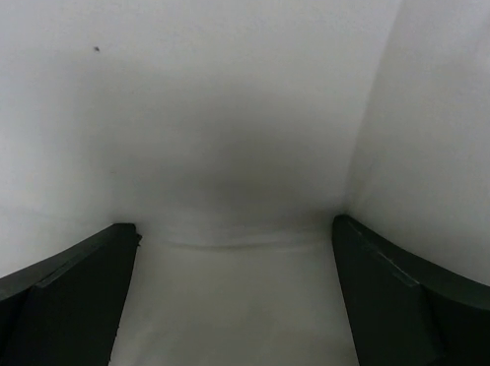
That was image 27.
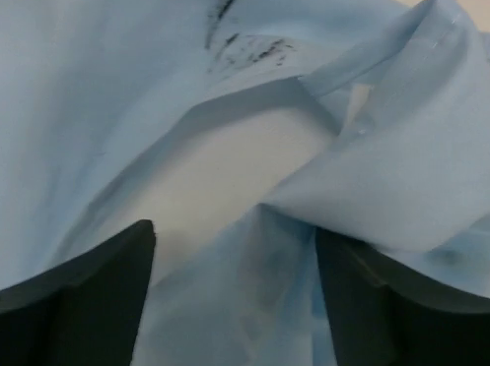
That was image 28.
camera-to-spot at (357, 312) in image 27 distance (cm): 12.0
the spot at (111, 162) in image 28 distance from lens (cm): 21.1
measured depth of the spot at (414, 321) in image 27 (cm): 7.8
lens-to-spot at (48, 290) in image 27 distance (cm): 8.6
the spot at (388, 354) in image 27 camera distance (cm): 9.4
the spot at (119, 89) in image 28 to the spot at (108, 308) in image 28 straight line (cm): 14.3
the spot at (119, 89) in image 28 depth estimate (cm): 21.1
